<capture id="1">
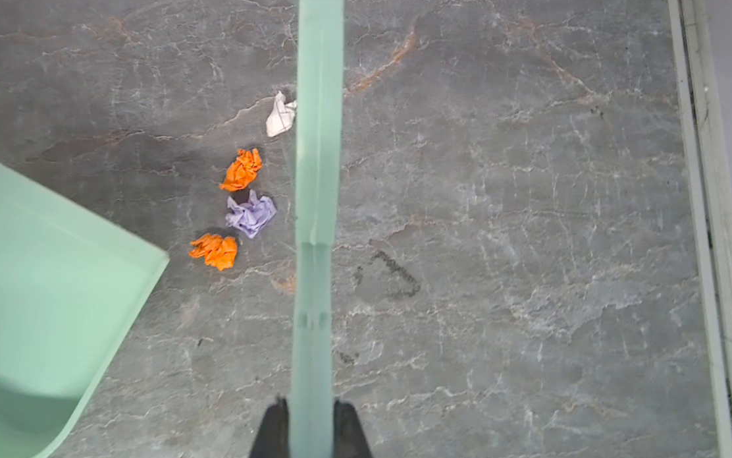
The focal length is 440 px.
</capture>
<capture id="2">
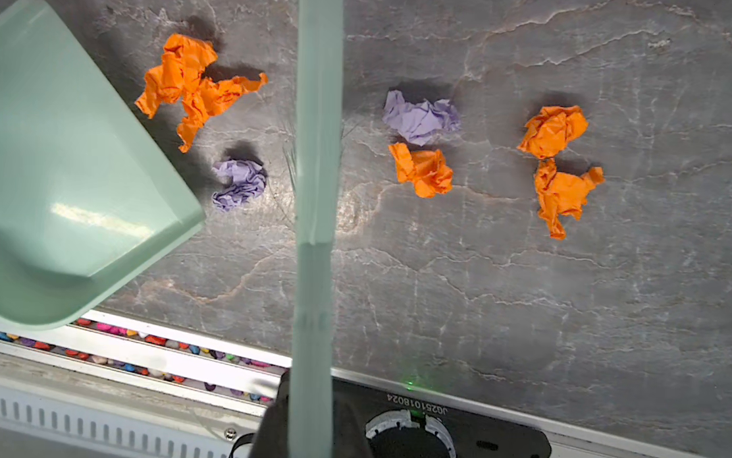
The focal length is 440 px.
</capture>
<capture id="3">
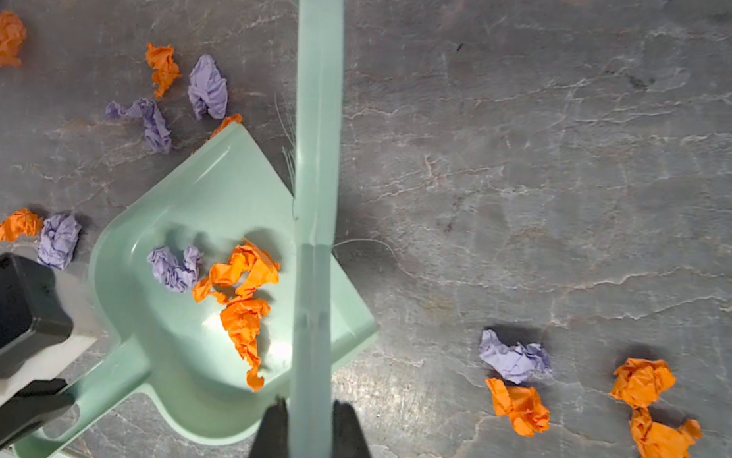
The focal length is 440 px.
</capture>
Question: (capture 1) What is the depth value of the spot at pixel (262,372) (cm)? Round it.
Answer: 33cm

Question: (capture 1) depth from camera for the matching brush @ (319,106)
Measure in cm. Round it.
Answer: 9cm

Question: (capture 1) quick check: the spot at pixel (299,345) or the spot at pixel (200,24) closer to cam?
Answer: the spot at pixel (299,345)

